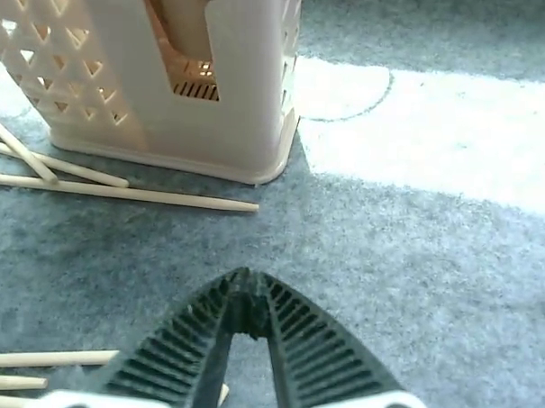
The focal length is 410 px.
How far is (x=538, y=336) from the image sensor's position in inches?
7.10

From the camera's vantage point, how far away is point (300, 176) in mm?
228

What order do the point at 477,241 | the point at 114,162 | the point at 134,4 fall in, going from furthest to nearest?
the point at 114,162
the point at 477,241
the point at 134,4

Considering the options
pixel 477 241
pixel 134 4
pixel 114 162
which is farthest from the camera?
pixel 114 162

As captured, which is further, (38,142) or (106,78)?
(38,142)

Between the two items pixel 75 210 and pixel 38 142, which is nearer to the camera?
pixel 75 210

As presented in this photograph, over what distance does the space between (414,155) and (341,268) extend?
8.6 centimetres

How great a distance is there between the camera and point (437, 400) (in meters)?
0.167

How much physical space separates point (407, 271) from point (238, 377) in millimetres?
93

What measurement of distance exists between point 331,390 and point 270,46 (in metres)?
0.124

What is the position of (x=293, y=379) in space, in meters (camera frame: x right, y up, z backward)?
(0.004, -0.036, -0.083)

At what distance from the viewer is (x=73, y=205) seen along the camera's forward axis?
0.712 ft

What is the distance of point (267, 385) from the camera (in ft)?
0.557

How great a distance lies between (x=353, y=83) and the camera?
0.269 meters

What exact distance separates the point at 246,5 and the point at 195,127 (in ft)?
0.241

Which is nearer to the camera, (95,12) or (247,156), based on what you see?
(95,12)

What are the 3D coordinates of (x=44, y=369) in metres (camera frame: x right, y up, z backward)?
(-0.096, -0.070, -0.173)

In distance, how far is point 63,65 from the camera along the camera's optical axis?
0.184 m

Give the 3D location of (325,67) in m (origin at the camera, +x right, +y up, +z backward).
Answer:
(0.036, 0.094, -0.277)

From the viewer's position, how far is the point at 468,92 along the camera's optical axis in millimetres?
264

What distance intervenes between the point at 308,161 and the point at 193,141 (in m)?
0.067

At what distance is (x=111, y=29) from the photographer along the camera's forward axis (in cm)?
15.7

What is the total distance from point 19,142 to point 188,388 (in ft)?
0.679
